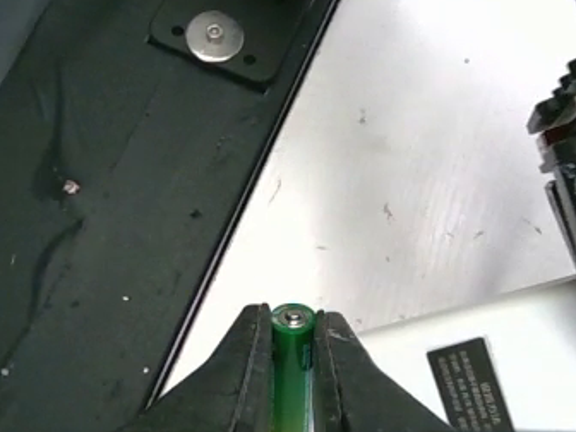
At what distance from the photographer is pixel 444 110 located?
361 mm

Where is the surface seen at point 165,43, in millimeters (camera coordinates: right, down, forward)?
(-63, -88, 352)

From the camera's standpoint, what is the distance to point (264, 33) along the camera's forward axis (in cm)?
35.9

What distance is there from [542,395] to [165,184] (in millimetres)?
205

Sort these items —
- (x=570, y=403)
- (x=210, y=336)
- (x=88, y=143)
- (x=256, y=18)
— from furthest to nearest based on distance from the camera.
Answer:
(x=256, y=18)
(x=88, y=143)
(x=210, y=336)
(x=570, y=403)

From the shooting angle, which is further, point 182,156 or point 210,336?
point 182,156

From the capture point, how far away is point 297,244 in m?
0.33

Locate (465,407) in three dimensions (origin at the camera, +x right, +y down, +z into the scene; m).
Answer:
(0.054, 0.058, 0.201)

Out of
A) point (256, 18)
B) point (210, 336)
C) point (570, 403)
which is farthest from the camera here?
point (256, 18)

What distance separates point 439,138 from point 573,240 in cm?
17.5

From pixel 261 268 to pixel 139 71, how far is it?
0.395ft

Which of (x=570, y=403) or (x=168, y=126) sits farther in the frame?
(x=168, y=126)

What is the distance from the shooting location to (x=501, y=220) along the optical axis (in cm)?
34.4

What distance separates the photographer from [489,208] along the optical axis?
1.133 ft

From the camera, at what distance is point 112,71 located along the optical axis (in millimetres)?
349

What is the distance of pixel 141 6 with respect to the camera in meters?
0.36

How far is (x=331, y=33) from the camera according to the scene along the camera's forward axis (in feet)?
1.21

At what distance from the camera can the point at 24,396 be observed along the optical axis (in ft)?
0.97

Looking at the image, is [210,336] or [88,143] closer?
[210,336]

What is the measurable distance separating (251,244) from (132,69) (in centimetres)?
11.0

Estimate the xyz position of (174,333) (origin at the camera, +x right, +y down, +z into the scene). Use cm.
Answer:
(-5.2, 5.4, 31.1)

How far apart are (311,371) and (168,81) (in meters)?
0.24

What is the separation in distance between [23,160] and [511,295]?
239 millimetres
